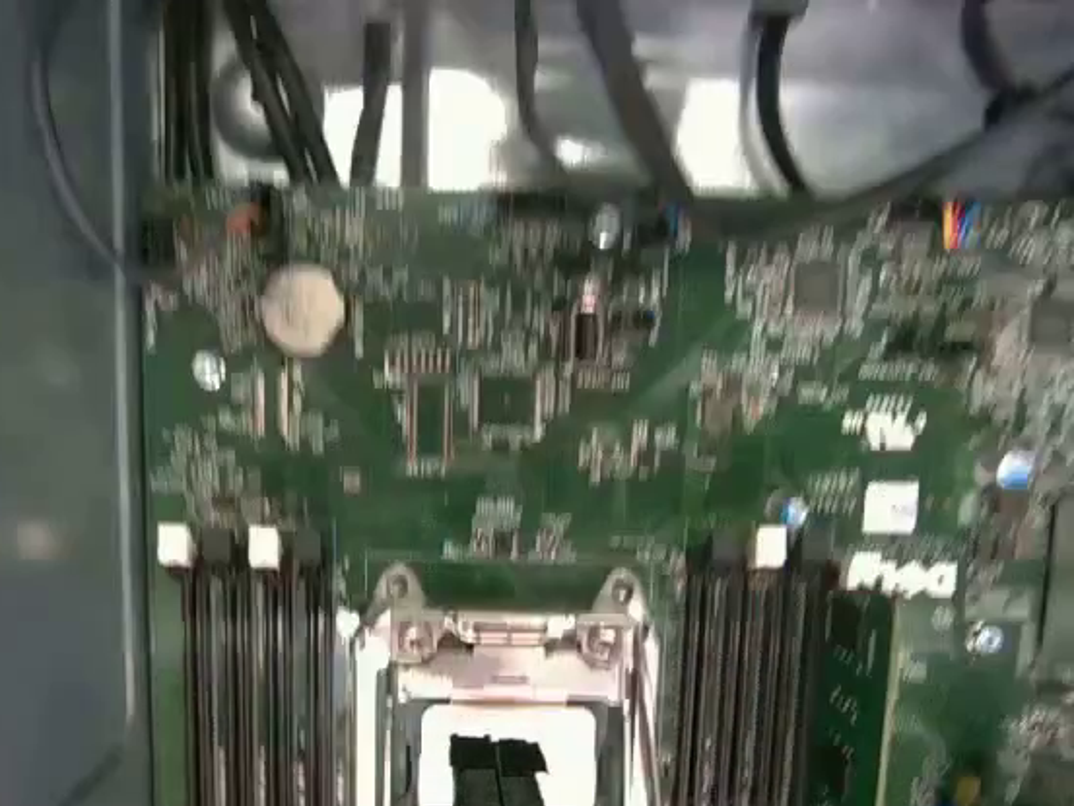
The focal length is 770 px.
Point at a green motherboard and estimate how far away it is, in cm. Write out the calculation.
Position in the image: (519, 399)
Opposite edges: (151, 547), (1060, 566)
Span in the image = sqrt((1060 - 151)**2 + (566 - 547)**2) = 909 px
Physical span ~ 22.3 cm
Depth = focal length * physical span / span in the image = 770 * 22.3 / 909 = 18.9 cm
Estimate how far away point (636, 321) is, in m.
0.19
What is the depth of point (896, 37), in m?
0.19
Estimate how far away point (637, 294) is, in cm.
18.7
